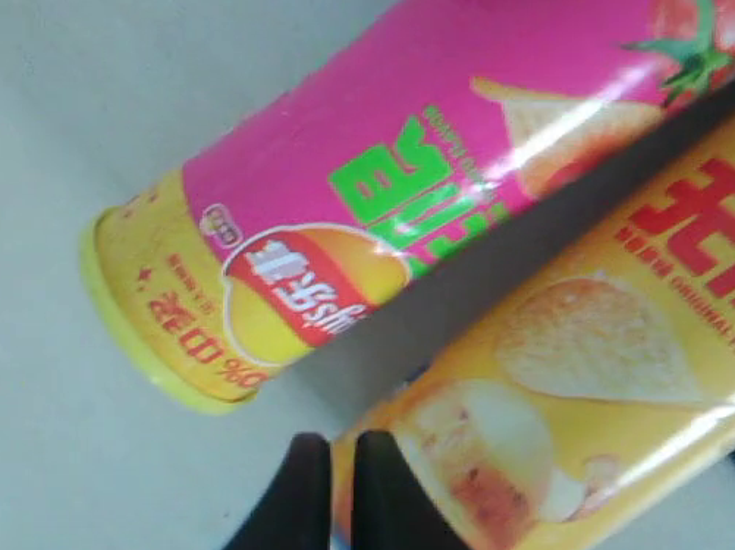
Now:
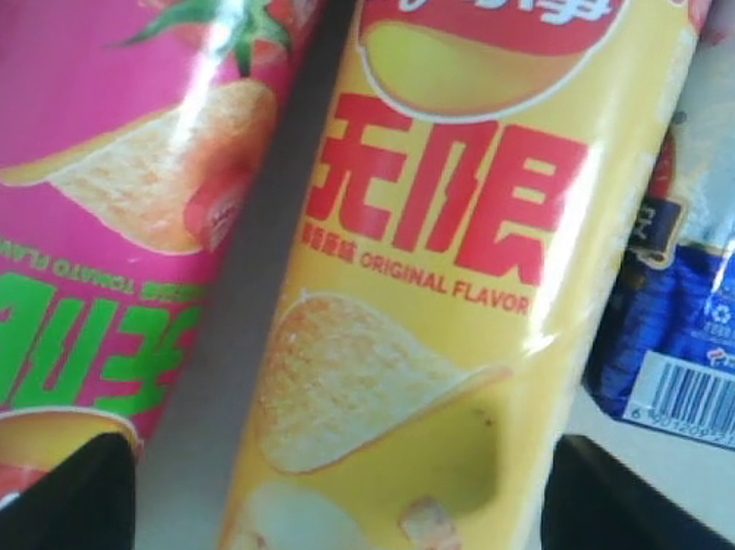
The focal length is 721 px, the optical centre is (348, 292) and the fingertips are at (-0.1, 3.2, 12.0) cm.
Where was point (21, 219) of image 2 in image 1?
[466, 116]
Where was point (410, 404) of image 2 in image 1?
[648, 393]
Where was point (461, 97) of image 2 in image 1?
out of view
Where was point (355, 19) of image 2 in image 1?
out of view
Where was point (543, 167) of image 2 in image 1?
out of view
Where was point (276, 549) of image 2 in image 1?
[477, 426]
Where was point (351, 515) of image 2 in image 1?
[552, 437]
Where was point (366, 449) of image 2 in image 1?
[592, 402]
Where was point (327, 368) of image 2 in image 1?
[594, 335]
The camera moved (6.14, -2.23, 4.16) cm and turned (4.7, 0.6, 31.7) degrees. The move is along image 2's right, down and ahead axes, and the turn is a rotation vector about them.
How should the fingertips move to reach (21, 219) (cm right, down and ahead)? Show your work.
Same point in image 1: (466, 116)
Lens distortion: small
Without the rotation = (466, 116) rotated by (-4.7, -0.6, -31.7) degrees = (364, 142)
Disparity in x = 364 − 21 = 343 px
Pixels from centre = 364 − 348 = 16 px
Depth = (focal length × move right − pixels from centre × move ahead) / disparity = (721 × 6.14 − 16 × 4.16) / 343 = (4426.94 − 66.56) / 343 = 4360.38 / 343 = 12.7 cm
Right of the camera = (x − centre x) × depth / focal length = (21 − 348) × 12.7 / 721 = -5.8 cm
Down from the camera = (y − centre y) × depth / focal length = (219 − 292) × 12.7 / 721 = -1.3 cm
Offset = (right, down, depth) − fingertips = (-5.8, -1.3, 12.7) − (-0.1, 3.2, 12.0) = (-5.7, -4.5, 0.7) cm
Between the fingers? no
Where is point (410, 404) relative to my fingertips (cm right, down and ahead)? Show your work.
Same point in image 1: (648, 393)
Lens distortion: small
Without the rotation = (648, 393) rotated by (-4.7, -0.6, -31.7) degrees = (665, 278)
Disparity in x = 665 − 410 = 255 px
Pixels from centre = 665 − 348 = 317 px
Depth = (focal length × move right − pixels from centre × move ahead) / disparity = (721 × 6.14 − 317 × 4.16) / 255 = (4426.94 − 1318.72) / 255 = 3108.22 / 255 = 12.2 cm
Right of the camera = (x − centre x) × depth / focal length = (410 − 348) × 12.2 / 721 = 1.0 cm
Down from the camera = (y − centre y) × depth / focal length = (404 − 292) × 12.2 / 721 = 1.9 cm
Offset = (right, down, depth) − fingertips = (1.0, 1.9, 12.2) − (-0.1, 3.2, 12.0) = (1.1, -1.3, 0.2) cm
Between the fingers? maybe
